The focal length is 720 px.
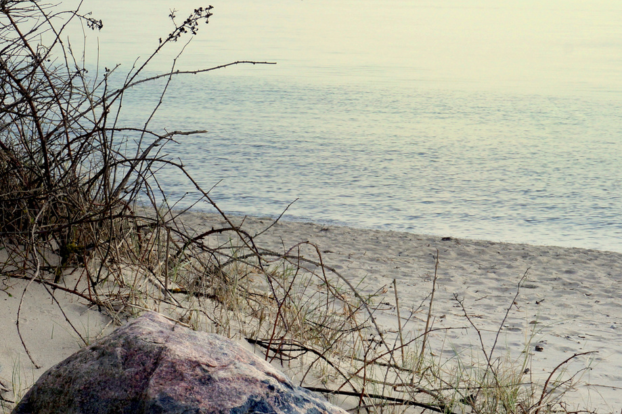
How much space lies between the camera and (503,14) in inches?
2667

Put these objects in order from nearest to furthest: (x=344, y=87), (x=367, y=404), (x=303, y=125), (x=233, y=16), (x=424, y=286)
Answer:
(x=367, y=404)
(x=424, y=286)
(x=303, y=125)
(x=344, y=87)
(x=233, y=16)

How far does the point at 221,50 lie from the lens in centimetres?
2949

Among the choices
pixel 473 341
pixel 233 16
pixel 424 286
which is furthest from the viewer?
pixel 233 16

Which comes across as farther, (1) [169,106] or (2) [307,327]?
(1) [169,106]

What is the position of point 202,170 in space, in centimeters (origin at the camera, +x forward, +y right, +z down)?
(1357, -208, -69)

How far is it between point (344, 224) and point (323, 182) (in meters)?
2.36

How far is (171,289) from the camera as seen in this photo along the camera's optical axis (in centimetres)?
475

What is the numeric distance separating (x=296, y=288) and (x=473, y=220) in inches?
225

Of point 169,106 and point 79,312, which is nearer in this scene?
point 79,312

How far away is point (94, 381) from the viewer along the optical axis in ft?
7.18

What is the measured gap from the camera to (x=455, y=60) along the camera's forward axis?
1246 inches

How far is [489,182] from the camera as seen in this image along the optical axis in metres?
13.8

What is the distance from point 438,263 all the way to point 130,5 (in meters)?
60.5

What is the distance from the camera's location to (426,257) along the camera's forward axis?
9066 mm

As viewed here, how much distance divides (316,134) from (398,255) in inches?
327

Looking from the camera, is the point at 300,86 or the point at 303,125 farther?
the point at 300,86

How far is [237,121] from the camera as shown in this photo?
60.2 ft

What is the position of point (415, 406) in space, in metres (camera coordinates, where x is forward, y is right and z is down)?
(3.87, 0.56, 1.07)

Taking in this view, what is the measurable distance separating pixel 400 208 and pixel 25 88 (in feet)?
27.7

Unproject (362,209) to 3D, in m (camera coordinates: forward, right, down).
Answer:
(12.00, 0.84, 0.04)

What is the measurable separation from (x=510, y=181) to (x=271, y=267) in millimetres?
7794

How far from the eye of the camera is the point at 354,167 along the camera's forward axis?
1456 cm
